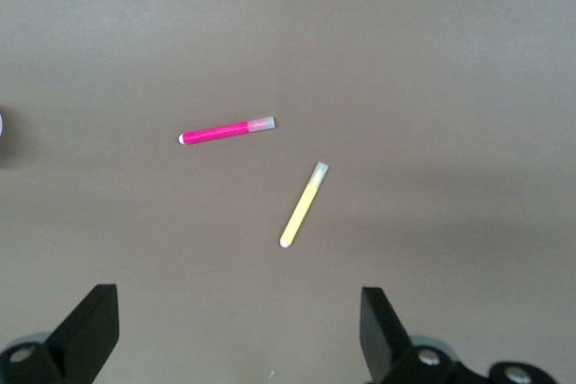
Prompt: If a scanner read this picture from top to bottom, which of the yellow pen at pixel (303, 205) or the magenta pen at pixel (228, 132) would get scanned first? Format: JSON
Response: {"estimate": "the magenta pen"}

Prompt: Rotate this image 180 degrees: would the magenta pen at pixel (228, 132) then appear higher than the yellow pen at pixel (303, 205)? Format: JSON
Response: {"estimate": "no"}

